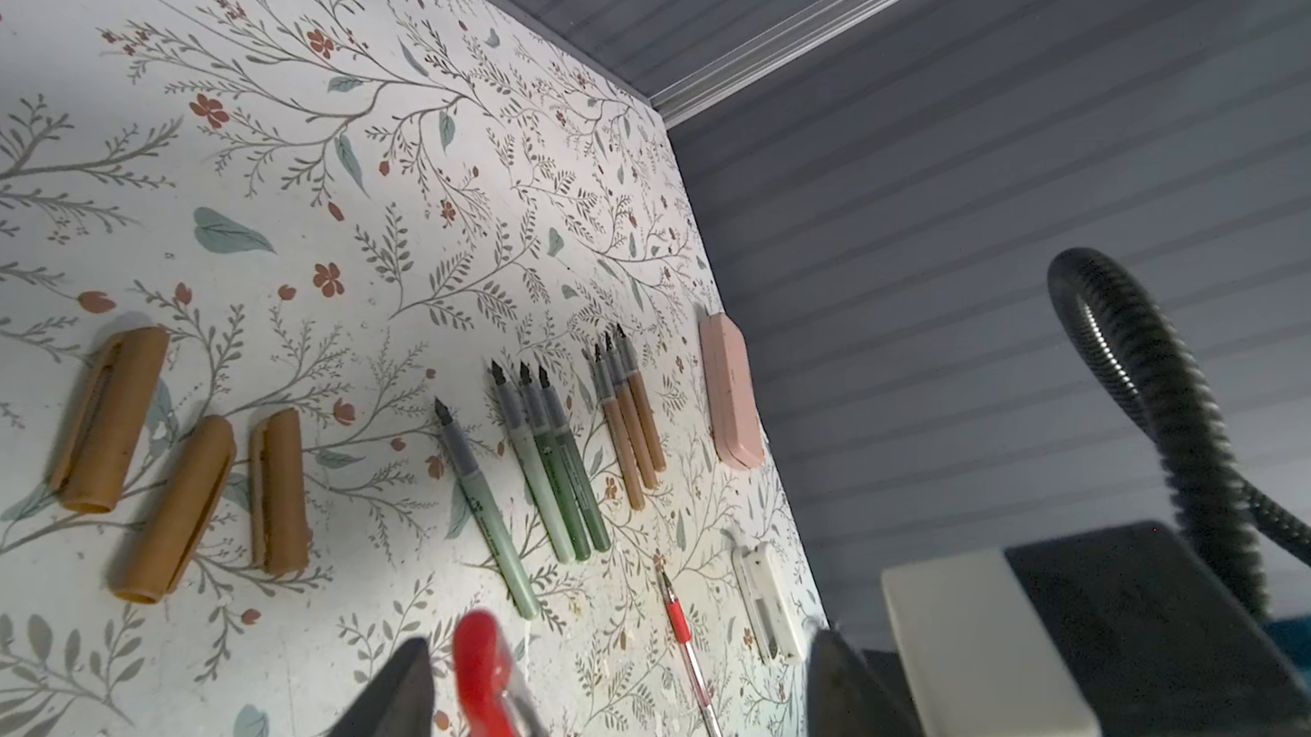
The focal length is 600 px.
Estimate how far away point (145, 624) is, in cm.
18.6
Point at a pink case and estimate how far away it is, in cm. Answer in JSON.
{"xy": [738, 439], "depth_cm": 62.2}
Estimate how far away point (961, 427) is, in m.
0.744
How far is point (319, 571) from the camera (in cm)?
23.7
